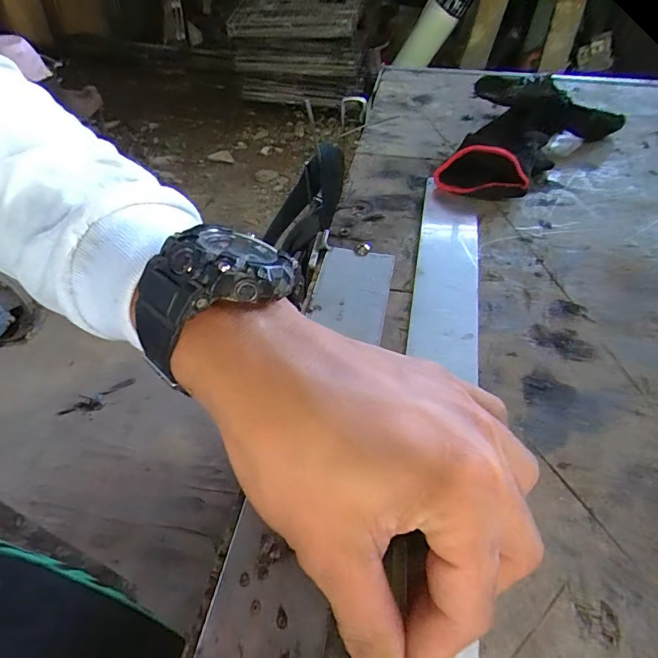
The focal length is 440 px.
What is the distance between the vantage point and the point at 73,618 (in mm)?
269

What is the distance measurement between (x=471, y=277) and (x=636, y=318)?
10.1 cm

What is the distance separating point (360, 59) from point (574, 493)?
238.7cm

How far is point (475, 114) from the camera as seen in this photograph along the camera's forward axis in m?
0.452

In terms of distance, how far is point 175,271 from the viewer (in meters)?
0.144

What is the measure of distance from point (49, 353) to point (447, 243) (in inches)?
48.95

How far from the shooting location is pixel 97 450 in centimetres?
103.2

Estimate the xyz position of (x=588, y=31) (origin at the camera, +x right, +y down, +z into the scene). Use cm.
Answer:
(129.4, -148.8, 218.1)

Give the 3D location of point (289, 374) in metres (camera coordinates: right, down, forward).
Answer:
(-0.012, 0.014, 0.137)

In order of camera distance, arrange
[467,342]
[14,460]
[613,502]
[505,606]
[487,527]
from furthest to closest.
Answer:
[14,460], [467,342], [613,502], [505,606], [487,527]

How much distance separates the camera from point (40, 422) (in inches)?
42.51

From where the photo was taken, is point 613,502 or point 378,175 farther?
point 378,175

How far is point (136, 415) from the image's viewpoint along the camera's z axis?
42.06 inches

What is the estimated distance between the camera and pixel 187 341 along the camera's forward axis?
14.4 centimetres

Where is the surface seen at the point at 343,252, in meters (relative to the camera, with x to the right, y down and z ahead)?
(0.010, -0.054, 0.309)

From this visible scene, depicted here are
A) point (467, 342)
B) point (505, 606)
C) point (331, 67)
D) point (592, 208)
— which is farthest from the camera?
point (331, 67)

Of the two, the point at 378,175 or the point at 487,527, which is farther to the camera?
the point at 378,175

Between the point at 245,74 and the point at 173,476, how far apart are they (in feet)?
7.319

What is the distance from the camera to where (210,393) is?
0.140 meters

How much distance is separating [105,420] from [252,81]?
2066 mm

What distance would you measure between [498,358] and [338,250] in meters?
0.130

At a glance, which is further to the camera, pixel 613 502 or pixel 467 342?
pixel 467 342

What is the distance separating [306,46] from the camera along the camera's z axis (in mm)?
2330
